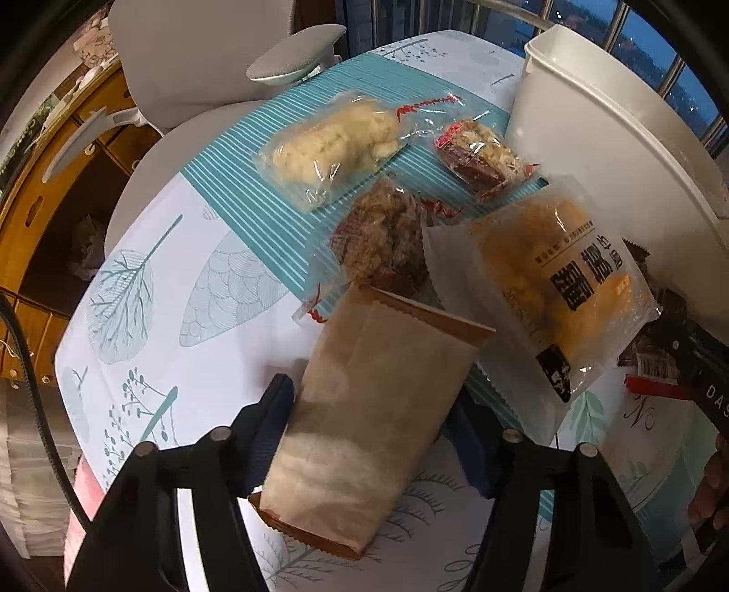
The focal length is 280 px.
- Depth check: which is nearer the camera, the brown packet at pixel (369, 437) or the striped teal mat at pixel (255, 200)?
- The brown packet is nearer the lens.
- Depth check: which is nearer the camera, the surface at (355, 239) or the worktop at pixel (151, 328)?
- The surface at (355, 239) is nearer the lens.
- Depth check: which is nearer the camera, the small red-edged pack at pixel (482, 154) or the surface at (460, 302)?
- The surface at (460, 302) is nearer the lens.
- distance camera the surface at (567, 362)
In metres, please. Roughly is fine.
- 0.08 m from the camera.
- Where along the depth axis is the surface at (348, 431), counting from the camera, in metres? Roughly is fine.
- I'd estimate 0.09 m.
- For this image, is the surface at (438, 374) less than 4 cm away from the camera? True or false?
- False.
